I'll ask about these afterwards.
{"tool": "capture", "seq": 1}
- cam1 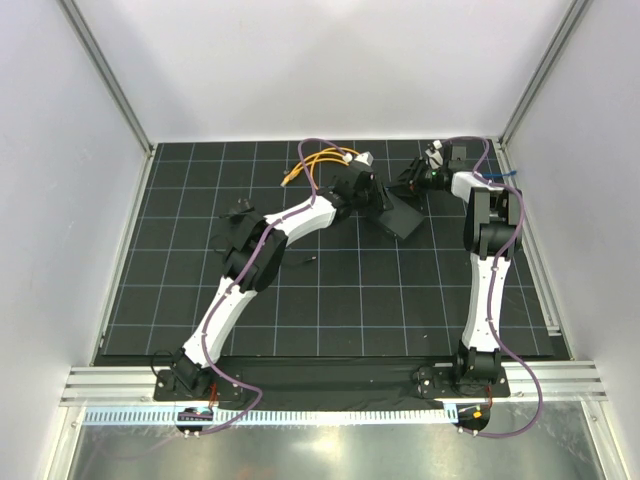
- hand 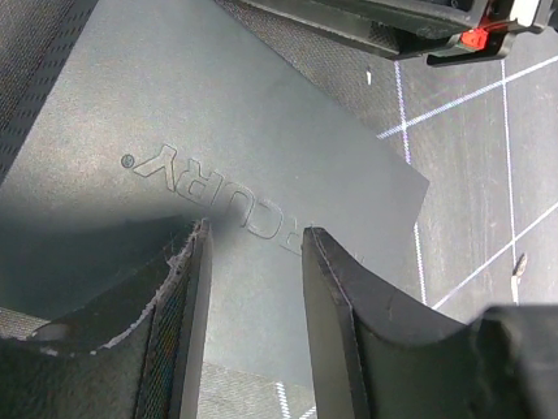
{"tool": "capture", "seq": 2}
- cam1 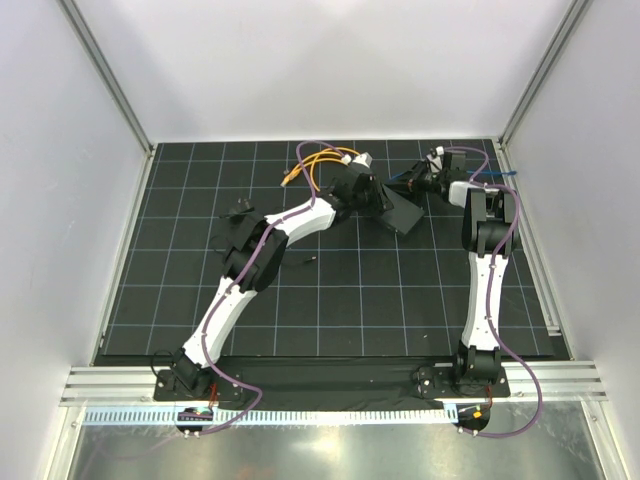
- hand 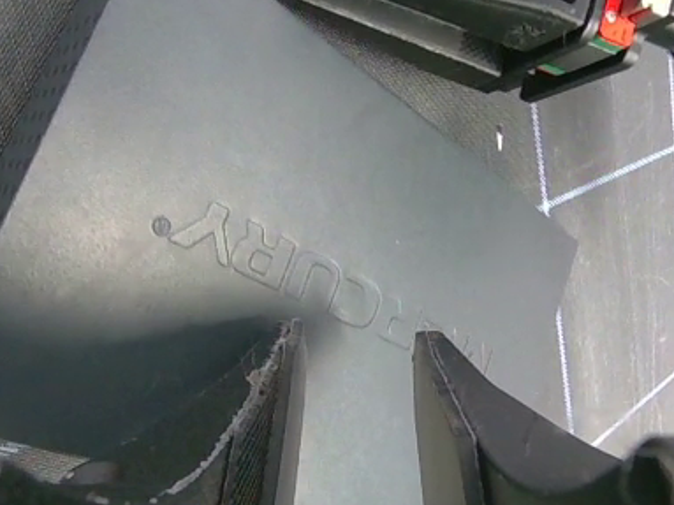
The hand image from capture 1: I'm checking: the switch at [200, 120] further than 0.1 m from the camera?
Yes
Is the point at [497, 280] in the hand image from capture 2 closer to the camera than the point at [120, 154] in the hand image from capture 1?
No
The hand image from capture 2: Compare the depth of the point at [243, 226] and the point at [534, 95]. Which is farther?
point at [534, 95]
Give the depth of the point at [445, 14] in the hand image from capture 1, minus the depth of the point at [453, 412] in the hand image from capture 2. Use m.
0.030
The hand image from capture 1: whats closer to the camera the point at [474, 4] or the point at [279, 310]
point at [474, 4]
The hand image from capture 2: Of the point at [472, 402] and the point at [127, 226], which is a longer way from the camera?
point at [127, 226]
